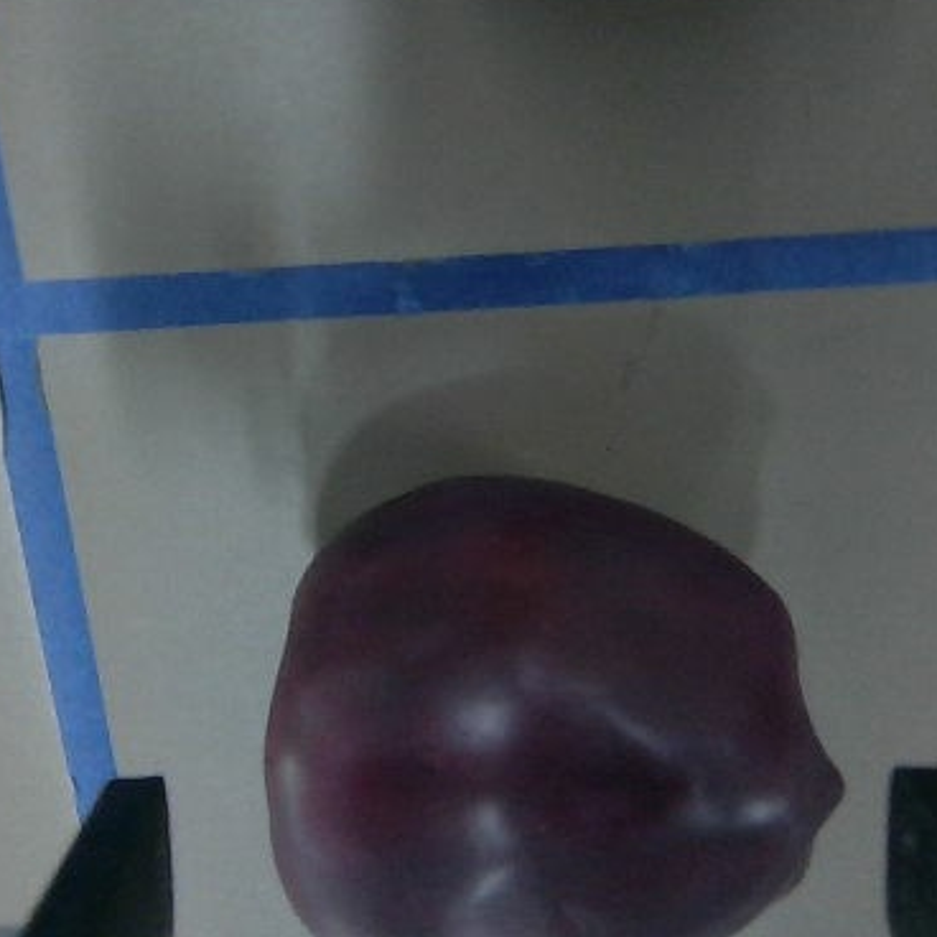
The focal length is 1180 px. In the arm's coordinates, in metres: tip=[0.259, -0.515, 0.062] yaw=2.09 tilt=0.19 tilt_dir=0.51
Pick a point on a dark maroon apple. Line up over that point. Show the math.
Dark maroon apple: at (551, 765)
Where the gripper would land: (519, 780)
Error right in the picture ~ 0.005 m
Error up in the picture ~ 0.002 m
Picture right, in the arm's axes = (cos(yaw), sin(yaw)) = (cos(2.09), sin(2.09)) = (-0.496, 0.868)
Picture up, in the arm's axes = (-sin(yaw), cos(yaw)) = (-0.868, -0.496)
Move = error right * picture right + error up * picture up = 0.005 * (-0.496, 0.868) + 0.002 * (-0.868, -0.496) = (-0.004, 0.003) m
Target = tip + move = (0.259, -0.515) + (-0.004, 0.003) = (0.255, -0.512) m
Distance to move = sqrt((-0.004)**2 + 0.003**2) = 0.005 m
Already lined up (within 0.02 m)? 0.005 < 0.02, so yes
